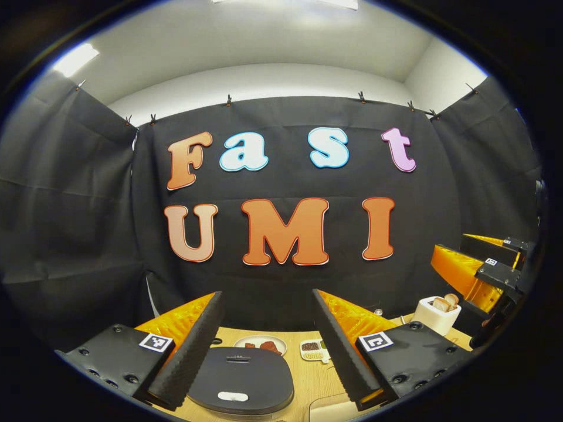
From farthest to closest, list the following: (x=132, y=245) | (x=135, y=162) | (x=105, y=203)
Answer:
(x=135, y=162)
(x=132, y=245)
(x=105, y=203)

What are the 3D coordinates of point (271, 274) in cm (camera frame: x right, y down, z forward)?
(-3.9, 30.2, 74.1)

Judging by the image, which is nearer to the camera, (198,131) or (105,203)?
(105,203)

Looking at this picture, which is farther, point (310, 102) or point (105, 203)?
point (310, 102)

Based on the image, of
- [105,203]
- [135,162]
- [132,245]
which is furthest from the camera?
[135,162]

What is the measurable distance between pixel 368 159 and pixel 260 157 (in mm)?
503

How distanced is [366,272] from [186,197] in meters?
0.928

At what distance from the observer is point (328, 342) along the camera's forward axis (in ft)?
0.265

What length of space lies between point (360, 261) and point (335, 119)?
2.542 feet

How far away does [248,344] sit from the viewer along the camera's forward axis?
55.5 centimetres

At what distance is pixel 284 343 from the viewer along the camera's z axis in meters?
0.563

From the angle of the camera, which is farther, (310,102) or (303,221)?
(310,102)

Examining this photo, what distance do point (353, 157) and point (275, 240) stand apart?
21.08 inches

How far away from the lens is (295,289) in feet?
2.378

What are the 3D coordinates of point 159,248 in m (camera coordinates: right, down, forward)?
(-0.664, 0.236, 0.852)

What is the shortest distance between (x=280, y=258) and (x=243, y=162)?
51.7 centimetres

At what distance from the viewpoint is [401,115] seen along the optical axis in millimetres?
808

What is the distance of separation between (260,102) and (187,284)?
1177 mm

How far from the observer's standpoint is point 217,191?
0.816 meters

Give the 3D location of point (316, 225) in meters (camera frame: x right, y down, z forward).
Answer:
(0.140, 0.064, 0.737)

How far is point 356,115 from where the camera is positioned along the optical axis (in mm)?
818

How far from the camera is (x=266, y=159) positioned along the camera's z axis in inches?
32.27

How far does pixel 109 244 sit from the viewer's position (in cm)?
60.8
